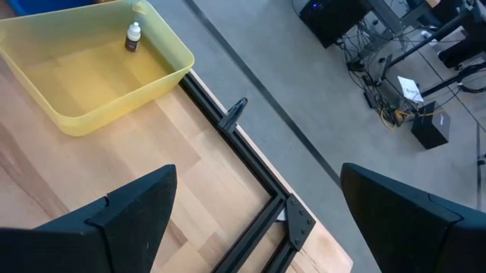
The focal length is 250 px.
The horizontal offset in the image from the tool tip to the yellow bin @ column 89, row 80 is 21.2 centimetres left.
The forward distance from the fingertips along the gripper's axis to the yellow bin is 23.4 centimetres.
To grasp the small bottle, the jaws have to slide left.
Depth-wise, along the approach, the small bottle lies in front of the fingers by 28.0 centimetres.
